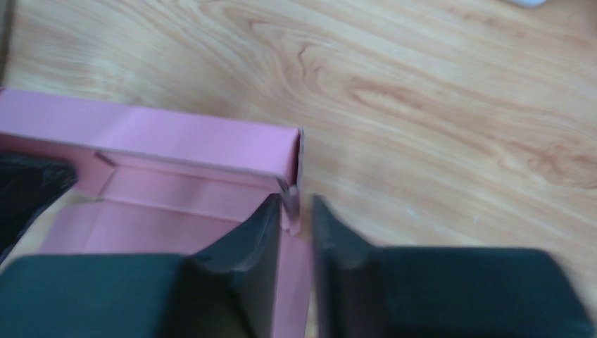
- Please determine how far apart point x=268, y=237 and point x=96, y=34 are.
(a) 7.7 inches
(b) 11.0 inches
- a
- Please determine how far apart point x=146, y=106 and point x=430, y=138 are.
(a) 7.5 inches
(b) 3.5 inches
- a
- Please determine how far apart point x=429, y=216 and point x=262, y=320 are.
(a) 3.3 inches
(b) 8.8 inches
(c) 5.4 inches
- c
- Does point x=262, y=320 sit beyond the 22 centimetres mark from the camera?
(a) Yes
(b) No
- b
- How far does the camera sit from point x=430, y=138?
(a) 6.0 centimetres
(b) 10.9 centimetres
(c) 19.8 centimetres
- c
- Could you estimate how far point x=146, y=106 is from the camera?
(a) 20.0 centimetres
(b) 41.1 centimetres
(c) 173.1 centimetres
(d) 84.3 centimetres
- a
